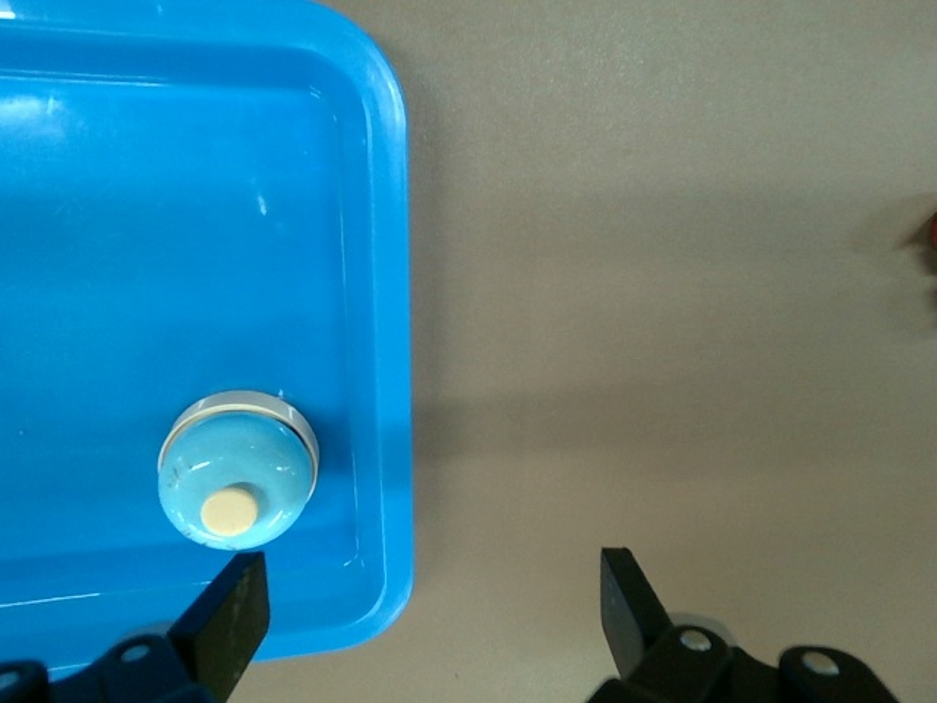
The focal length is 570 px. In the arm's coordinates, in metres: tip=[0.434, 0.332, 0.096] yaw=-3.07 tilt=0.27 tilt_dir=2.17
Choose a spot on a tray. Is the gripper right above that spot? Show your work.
Tray: at (145, 218)
Going straight down, the gripper lands at: (414, 411)
Offset right in the picture ≈ -0.096 m
Offset up in the picture ≈ 0.089 m
Picture right, in the arm's axes = (cos(yaw), sin(yaw)) = (cos(-3.07), sin(-3.07)) = (-0.997, -0.072)
Picture up, in the arm's axes = (-sin(yaw), cos(yaw)) = (0.072, -0.997)
Move = offset right · picture right + offset up · picture up = -0.096 · (-0.997, -0.072) + 0.089 · (0.072, -0.997) = (0.102, -0.082) m
Target = tip + move = (0.434, 0.332) + (0.102, -0.082) = (0.536, 0.250) m
Distance to move = √(0.102² + (-0.082)²) = 0.131 m
Lined up (within 0.02 m)? 0.131 ≥ 0.02, so no
